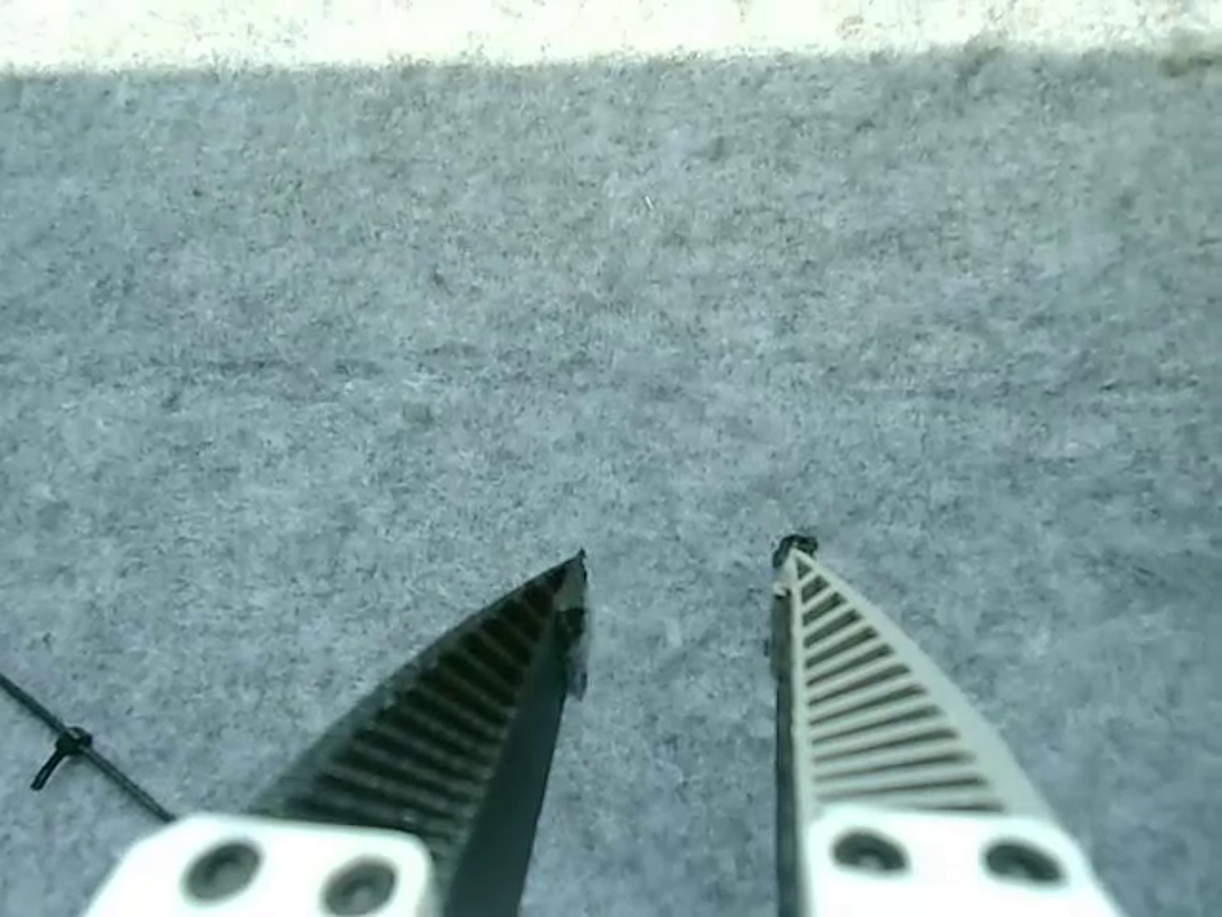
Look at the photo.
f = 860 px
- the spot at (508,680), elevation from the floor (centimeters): 6.1
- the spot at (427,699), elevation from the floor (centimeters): 6.9
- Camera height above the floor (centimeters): 16.9
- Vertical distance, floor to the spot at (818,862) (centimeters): 8.6
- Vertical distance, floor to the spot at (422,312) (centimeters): 0.0
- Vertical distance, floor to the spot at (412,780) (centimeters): 7.8
